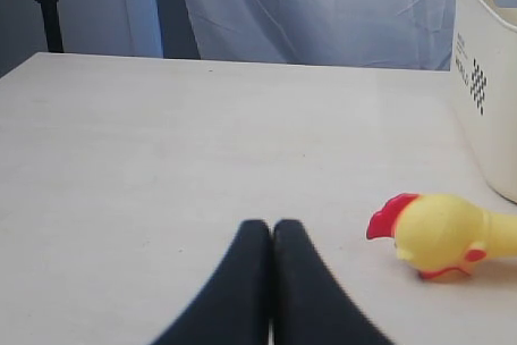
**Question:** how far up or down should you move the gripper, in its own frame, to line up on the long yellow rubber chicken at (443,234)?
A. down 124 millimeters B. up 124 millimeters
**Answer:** A.

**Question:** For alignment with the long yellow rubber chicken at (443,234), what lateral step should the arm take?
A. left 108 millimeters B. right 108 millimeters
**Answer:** B.

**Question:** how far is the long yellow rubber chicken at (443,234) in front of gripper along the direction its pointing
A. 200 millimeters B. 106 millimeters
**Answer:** A.

